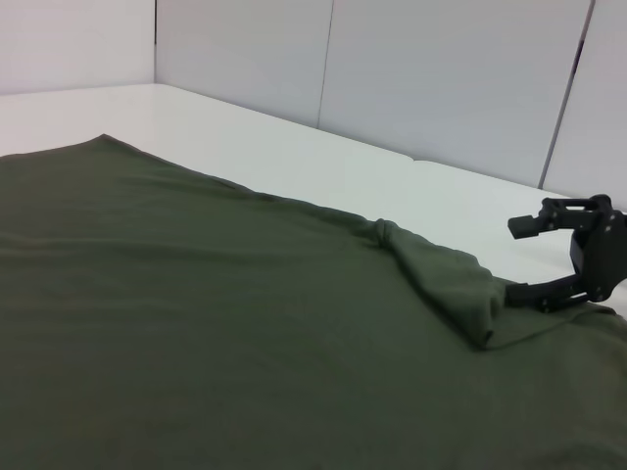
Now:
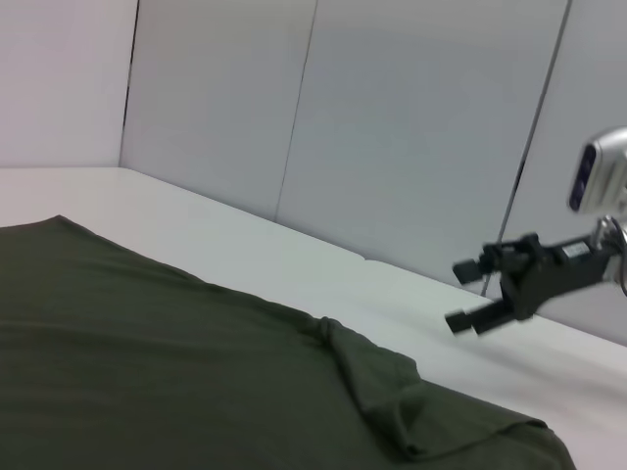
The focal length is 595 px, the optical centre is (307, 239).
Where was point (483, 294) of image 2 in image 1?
[540, 186]
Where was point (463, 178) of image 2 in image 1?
[518, 65]
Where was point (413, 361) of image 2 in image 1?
[474, 257]
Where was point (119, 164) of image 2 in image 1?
[154, 80]
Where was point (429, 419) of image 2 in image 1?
[495, 311]
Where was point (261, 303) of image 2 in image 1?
[313, 208]
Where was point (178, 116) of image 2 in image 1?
[210, 23]
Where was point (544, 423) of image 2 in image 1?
[612, 310]
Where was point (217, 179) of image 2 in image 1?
[255, 89]
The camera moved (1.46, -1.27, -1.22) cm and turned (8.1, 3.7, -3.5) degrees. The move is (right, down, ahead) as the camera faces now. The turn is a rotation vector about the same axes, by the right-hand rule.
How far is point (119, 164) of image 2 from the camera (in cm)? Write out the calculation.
In image 1: (154, 80)
Lens distortion: small
With the camera's turn undone = (154, 80) rotated by (-8.1, -3.7, 3.5) degrees = (125, 155)
Parallax in y = 155 - 164 = -9 px, too small to triangulate
Estimated depth ≈ 120.0 cm
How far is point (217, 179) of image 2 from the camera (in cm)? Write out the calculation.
In image 1: (255, 89)
Lens distortion: small
With the camera's turn undone = (255, 89) rotated by (-8.1, -3.7, 3.5) degrees = (224, 171)
Parallax in y = 171 - 179 = -8 px, too small to triangulate
Estimated depth ≈ 109.9 cm
